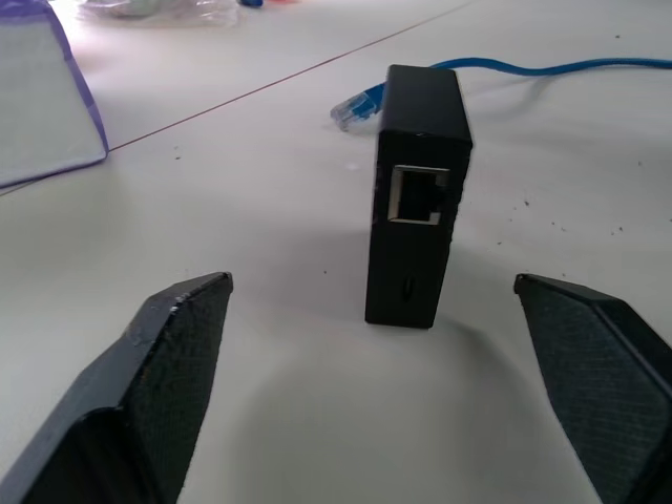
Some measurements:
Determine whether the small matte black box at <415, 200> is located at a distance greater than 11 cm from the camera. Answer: nope
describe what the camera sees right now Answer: A small black box with an Ethernet port stands on a white table between two dark gripper fingers, with a blue network cable behind it and a purple-edged white item at the left.
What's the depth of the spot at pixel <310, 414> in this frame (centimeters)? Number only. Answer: 9
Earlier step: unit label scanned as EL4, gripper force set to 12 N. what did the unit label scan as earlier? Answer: EL4
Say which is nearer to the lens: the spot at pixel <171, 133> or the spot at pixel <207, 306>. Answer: spot at pixel <207, 306>
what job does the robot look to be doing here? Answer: It looks to be getting ready to grasp the small black box with the network port.
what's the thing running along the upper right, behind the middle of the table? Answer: a blue Ethernet cable
